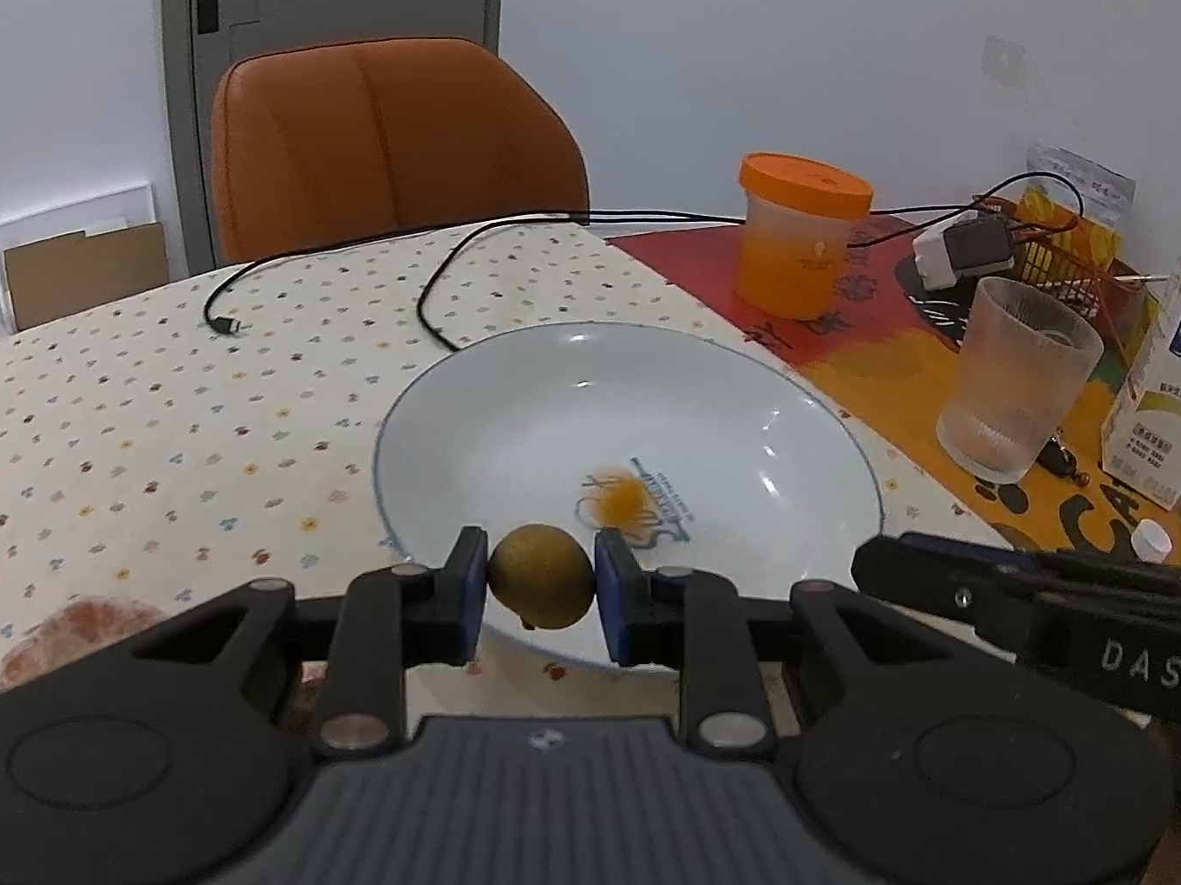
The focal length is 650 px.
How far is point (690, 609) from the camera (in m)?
0.091
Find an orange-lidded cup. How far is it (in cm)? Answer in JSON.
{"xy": [804, 204], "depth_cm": 40.1}
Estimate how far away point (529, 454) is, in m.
0.298
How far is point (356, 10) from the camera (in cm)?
137.6
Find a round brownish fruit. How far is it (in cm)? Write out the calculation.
Location: (539, 568)
Edges: (510, 610), (577, 542)
Apparent span = √((577 − 510)² + (610 − 542)²) = 95 px
Real span ≈ 2.0 cm
Depth = focal length × real span ÷ apparent span = 650 × 2.0 ÷ 95 = 13.7 cm
